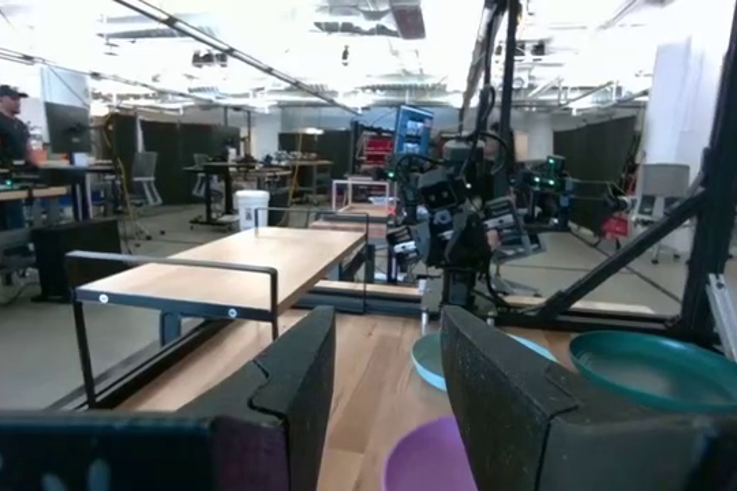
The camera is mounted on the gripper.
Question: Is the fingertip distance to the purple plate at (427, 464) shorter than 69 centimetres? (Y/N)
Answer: Y

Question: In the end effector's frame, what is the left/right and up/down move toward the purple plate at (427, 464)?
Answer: 5.4 centimetres to the right, 25.3 centimetres down

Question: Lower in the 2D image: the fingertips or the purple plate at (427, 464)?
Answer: the purple plate at (427, 464)

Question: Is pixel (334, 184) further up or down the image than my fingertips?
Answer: up

